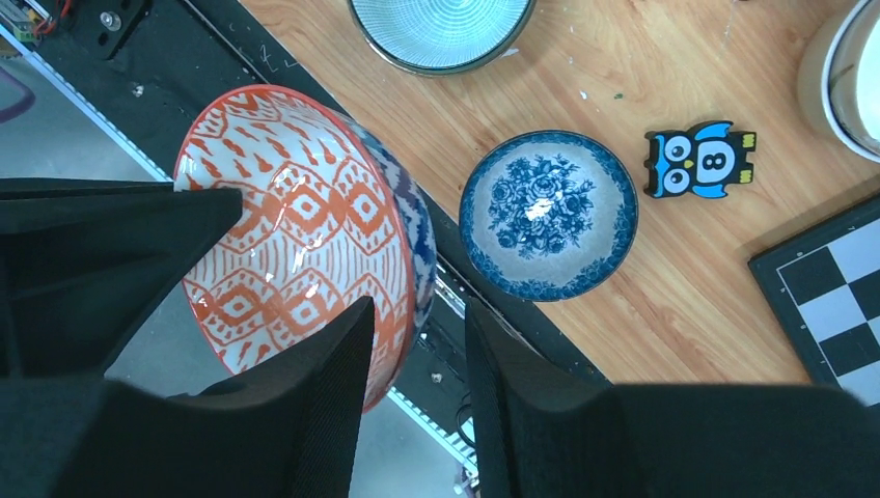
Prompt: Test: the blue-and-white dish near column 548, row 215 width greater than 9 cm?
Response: yes

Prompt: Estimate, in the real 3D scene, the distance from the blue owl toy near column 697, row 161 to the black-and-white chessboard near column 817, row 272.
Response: about 12.4 cm

